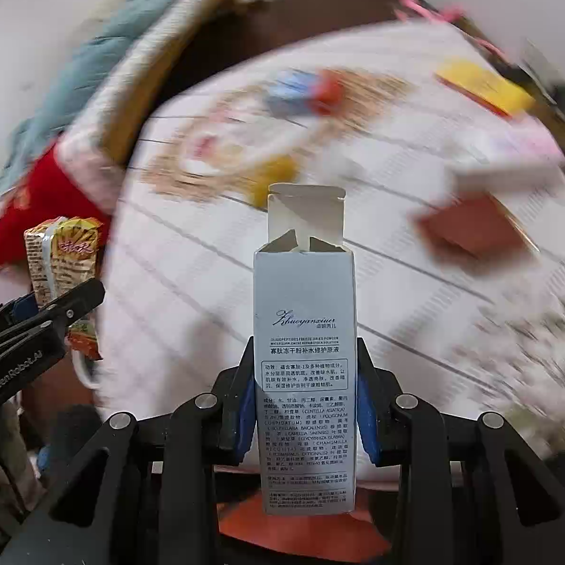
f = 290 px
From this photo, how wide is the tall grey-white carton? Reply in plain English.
That'd be about 0.034m.

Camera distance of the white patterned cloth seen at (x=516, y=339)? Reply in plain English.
I'd say 0.163m.

